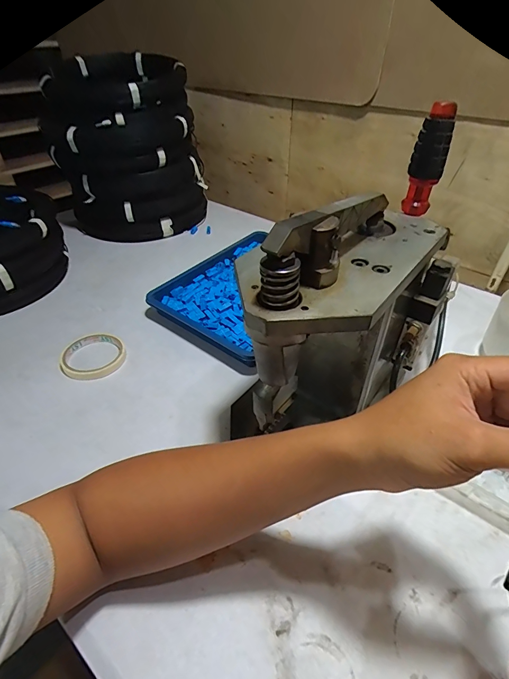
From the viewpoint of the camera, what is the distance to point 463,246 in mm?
756

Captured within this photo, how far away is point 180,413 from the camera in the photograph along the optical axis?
1.551 feet

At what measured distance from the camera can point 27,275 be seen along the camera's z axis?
0.60m

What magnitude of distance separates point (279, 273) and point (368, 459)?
0.14 meters

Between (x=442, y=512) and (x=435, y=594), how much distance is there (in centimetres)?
7.9

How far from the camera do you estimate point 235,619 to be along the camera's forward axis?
0.31 metres

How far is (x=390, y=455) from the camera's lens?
0.693 ft

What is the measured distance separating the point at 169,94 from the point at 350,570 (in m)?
0.82

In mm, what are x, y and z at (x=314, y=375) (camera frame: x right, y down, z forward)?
(72, 43, 434)

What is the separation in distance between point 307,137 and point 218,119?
281 millimetres

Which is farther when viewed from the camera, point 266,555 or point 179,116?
point 179,116

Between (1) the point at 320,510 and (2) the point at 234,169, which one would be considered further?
(2) the point at 234,169

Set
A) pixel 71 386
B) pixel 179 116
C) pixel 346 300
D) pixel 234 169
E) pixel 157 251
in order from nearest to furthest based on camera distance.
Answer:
pixel 346 300, pixel 71 386, pixel 179 116, pixel 157 251, pixel 234 169

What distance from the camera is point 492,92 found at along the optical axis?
60.2 cm

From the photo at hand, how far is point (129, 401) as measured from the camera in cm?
48.1

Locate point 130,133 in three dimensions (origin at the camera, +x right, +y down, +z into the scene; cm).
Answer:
(-23.2, -38.6, 67.9)

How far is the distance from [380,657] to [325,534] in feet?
0.32

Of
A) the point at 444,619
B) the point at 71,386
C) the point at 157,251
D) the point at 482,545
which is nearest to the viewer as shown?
the point at 444,619

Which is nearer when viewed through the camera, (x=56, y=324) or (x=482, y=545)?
(x=482, y=545)

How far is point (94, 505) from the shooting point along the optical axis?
280mm

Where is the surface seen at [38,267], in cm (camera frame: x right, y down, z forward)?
(-36.9, -12.2, 61.8)

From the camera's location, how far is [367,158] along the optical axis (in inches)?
31.54

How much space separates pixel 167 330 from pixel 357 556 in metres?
0.41
